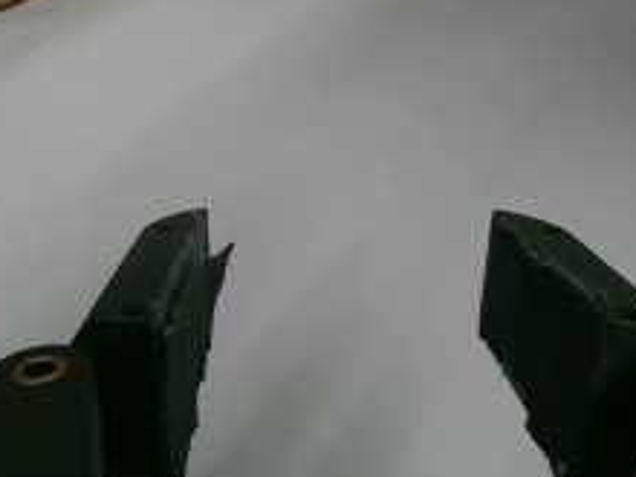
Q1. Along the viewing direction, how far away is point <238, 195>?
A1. Roughly 21.6 cm from the viewpoint.

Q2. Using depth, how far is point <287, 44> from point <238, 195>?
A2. 8.5 cm or so.

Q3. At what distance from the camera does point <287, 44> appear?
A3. It's about 26.6 cm away.

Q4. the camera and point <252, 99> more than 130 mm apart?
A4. yep

